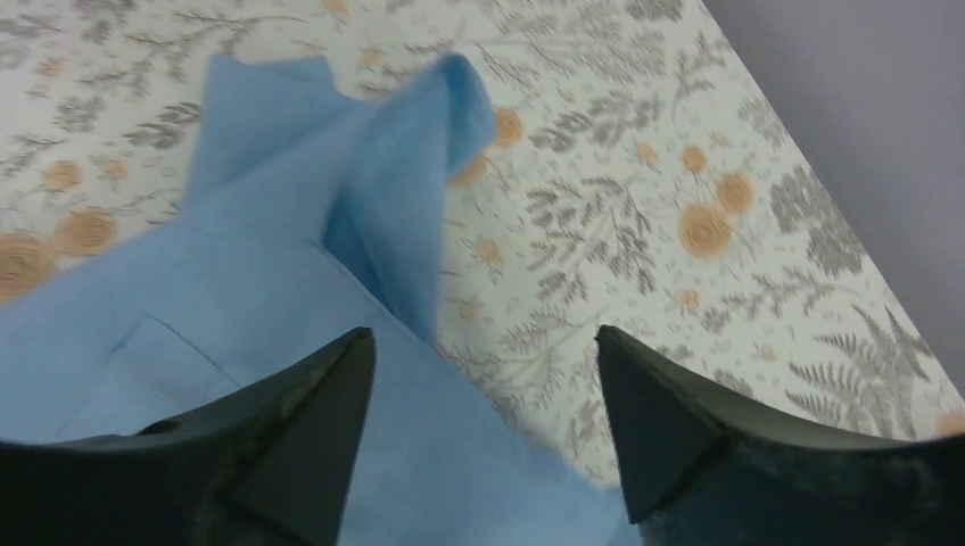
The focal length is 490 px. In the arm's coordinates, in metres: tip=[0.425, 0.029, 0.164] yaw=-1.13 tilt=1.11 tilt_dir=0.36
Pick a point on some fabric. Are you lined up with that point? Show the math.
Fabric: pixel (477, 486)
Spot straight below the gripper: (450, 367)
Offset right in the picture ≈ 0.016 m
Offset up in the picture ≈ -0.069 m
Picture right, in the arm's axes = (cos(yaw), sin(yaw)) = (cos(-1.13), sin(-1.13)) = (0.427, -0.904)
Picture up, in the arm's axes = (-sin(yaw), cos(yaw)) = (0.904, 0.427)
Move = offset right * picture right + offset up * picture up = 0.016 * (0.427, -0.904) + (-0.069) * (0.904, 0.427) = (-0.056, -0.044) m
Goal = tip + move = (0.425, 0.029) + (-0.056, -0.044) = (0.369, -0.015) m
Distance to move = sqrt((-0.056)^2 + (-0.044)^2) = 0.071 m
Lined up (within 0.02 m)? 0.071 >= 0.02, so no
